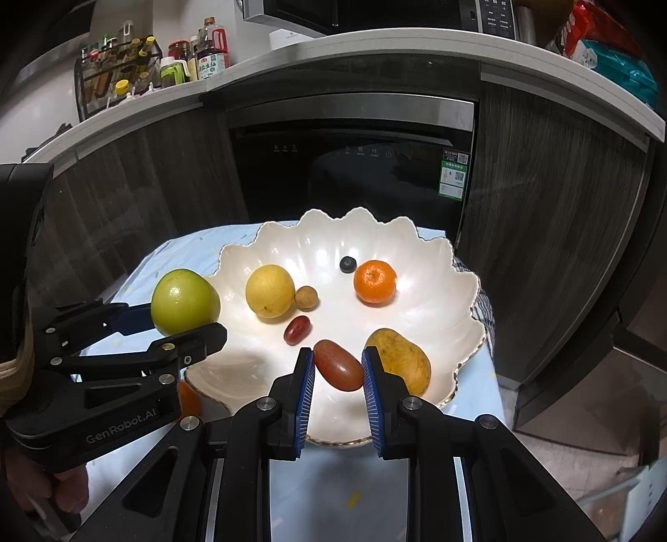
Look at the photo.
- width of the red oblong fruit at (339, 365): 17mm
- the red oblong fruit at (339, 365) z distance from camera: 114mm
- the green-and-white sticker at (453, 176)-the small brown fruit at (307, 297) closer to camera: the small brown fruit
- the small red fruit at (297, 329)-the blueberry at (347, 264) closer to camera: the small red fruit
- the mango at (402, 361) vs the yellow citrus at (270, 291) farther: the yellow citrus
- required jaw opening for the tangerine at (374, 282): 47mm
